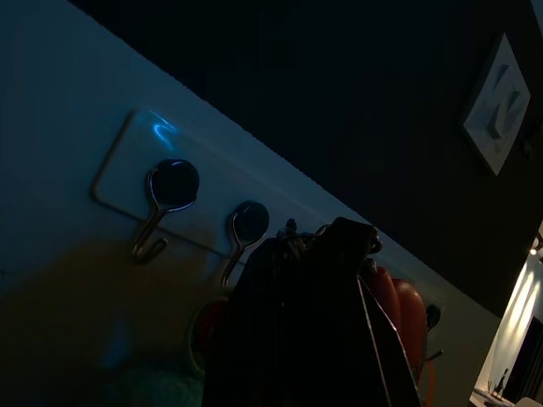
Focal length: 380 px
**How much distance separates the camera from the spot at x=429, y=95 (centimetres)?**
The camera is 30cm from the spot at x=429, y=95.

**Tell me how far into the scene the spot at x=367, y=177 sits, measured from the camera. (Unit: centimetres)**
Looks like 26cm.

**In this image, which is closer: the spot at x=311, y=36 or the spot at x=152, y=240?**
I'd say the spot at x=152, y=240.

